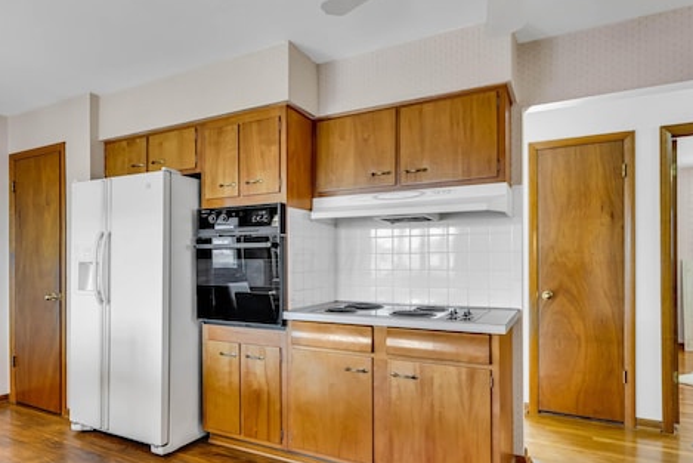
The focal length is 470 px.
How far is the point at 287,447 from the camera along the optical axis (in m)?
2.74

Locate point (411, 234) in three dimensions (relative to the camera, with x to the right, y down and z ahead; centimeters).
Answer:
(42, 3, 317)

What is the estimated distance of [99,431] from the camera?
3120 mm

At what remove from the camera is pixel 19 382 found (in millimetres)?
3710

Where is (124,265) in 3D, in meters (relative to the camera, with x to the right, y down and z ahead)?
(-1.49, 0.23, 3.00)

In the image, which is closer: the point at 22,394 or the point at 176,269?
the point at 176,269

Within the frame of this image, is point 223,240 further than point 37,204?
No

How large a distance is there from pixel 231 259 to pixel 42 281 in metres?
1.91

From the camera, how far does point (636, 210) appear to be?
11.9ft

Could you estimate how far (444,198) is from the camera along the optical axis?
109 inches

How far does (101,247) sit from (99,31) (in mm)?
1358

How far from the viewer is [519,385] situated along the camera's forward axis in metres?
2.78

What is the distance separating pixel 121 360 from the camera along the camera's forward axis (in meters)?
2.96

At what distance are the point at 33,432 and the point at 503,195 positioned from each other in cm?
355

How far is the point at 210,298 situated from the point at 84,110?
1.87 meters

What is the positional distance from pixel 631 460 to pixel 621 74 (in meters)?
2.26

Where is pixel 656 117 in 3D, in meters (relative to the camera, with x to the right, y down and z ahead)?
(2.19, -0.79, 3.59)

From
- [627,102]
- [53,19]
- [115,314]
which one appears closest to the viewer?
[53,19]

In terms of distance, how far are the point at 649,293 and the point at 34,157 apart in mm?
4957

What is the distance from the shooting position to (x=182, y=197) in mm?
3051

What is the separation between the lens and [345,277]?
11.0ft

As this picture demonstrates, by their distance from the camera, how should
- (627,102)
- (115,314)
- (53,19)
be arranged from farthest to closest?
(627,102) > (115,314) > (53,19)
